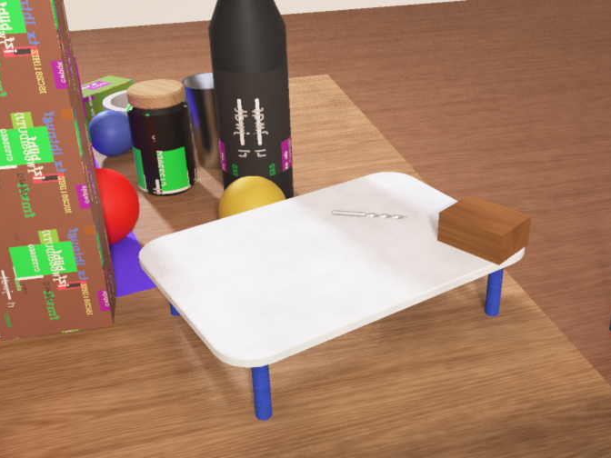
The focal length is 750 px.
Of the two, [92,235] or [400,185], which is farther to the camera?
[400,185]

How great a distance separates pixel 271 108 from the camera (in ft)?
2.437

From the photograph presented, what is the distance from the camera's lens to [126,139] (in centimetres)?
91.2

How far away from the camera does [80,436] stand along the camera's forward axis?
508 mm

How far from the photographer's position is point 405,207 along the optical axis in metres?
0.647

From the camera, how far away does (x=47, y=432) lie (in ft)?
1.683

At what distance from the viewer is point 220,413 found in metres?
0.522

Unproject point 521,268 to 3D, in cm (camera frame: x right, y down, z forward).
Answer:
(65.1, 11.9, 222.6)

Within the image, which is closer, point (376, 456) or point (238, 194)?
point (376, 456)

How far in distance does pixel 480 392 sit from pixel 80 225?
32.1 centimetres

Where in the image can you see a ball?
(110,133)

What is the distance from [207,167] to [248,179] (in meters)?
0.202

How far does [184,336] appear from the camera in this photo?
60.2 cm

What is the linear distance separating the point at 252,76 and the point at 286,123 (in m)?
0.068

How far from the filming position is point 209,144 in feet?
2.867

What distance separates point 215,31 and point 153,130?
0.441 feet

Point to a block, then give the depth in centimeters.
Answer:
[484, 229], 55.6 centimeters

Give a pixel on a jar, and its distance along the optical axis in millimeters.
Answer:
(161, 136), 793 millimeters

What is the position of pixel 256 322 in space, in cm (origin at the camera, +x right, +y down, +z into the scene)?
(-3.3, 6.3, 50.6)
